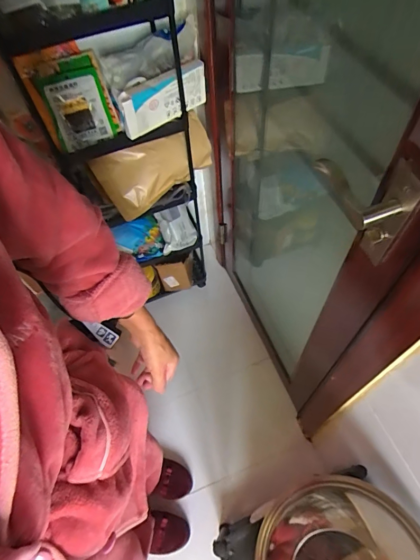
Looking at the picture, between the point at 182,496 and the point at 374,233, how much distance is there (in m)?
0.994

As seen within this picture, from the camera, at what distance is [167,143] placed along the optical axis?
0.925 m

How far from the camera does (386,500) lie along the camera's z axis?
2.069 feet

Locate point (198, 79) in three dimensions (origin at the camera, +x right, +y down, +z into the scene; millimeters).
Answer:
(-26, -451, 817)

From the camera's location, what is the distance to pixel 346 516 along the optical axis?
2.119 feet

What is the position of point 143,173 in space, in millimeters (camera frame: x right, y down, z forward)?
(-170, -274, 933)

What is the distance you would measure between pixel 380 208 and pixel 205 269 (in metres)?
1.096

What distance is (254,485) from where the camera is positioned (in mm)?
1108

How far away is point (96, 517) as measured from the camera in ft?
1.188

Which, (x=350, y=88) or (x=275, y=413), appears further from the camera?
(x=275, y=413)

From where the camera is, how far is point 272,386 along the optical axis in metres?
1.288

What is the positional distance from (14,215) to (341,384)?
41.58 inches

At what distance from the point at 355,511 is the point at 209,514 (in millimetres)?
584

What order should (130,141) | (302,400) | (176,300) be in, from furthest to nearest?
(176,300) > (302,400) > (130,141)

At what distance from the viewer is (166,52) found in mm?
772

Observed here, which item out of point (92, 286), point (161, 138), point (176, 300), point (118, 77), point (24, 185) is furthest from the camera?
point (176, 300)

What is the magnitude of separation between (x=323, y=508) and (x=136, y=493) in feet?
1.223

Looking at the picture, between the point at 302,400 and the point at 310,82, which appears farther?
the point at 302,400

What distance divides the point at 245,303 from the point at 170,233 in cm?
43.7

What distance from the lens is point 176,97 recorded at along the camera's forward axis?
81.3cm

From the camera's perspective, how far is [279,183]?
48.65 inches

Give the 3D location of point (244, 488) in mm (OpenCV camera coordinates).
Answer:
(106, 634, 1108)
